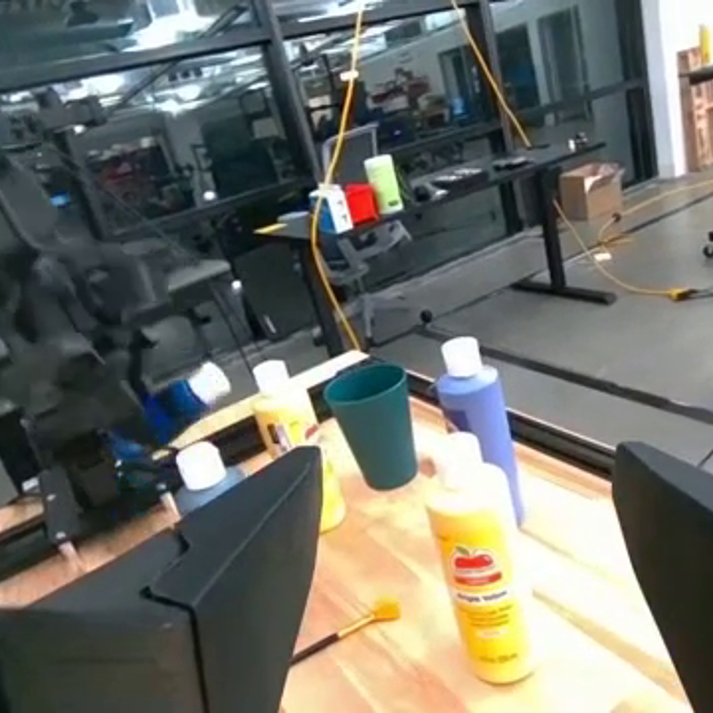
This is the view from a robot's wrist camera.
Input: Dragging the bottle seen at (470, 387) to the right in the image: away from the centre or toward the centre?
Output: away from the centre
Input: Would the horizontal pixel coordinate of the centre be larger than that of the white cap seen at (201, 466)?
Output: yes
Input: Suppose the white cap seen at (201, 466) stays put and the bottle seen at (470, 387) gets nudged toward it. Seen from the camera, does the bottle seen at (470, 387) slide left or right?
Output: left
